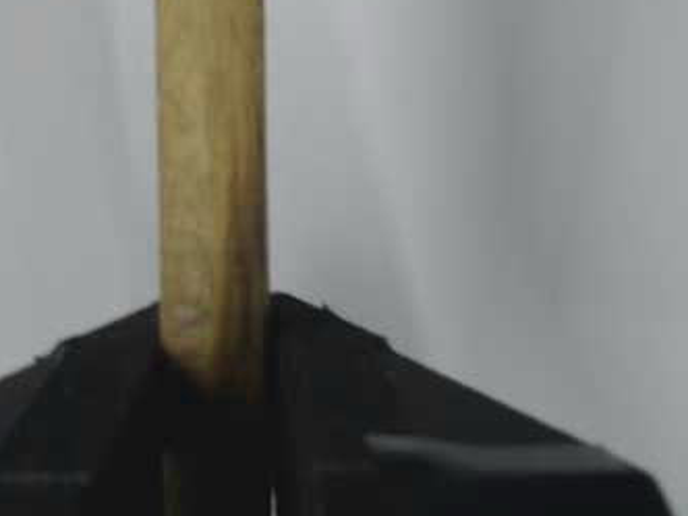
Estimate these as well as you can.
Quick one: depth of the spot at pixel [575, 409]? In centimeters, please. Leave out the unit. 21.1
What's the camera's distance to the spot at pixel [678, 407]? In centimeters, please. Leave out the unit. 21.2
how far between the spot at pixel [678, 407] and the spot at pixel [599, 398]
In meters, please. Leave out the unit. 0.012
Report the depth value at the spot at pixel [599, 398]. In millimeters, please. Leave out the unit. 212
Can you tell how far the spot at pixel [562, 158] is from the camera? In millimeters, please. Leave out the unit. 218
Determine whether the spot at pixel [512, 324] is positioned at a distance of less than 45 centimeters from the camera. Yes
